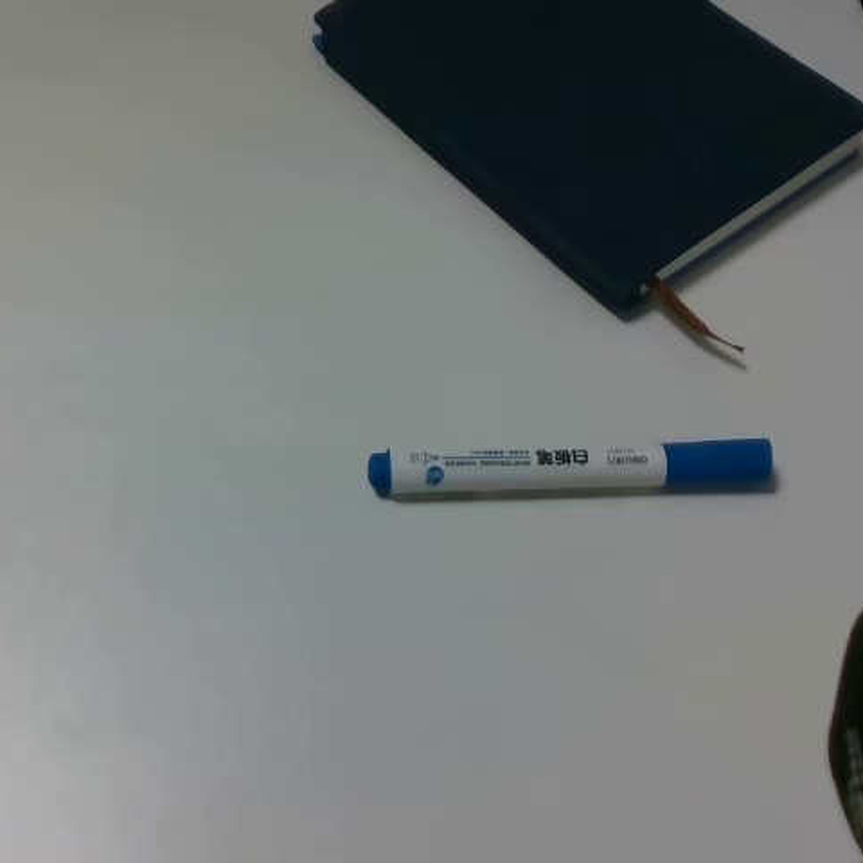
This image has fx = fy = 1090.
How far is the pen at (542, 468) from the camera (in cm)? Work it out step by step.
Real size: about 14.2 cm
Edge pixels: (369, 473), (771, 463)
Apparent size = sqrt((771 - 369)^2 + (473 - 463)^2) = 402 px
Depth = focal length * real size / apparent size = 1090 * 14.2 / 402 = 38.5 cm
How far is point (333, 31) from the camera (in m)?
0.512
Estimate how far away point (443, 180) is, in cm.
47.8
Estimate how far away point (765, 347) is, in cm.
43.0
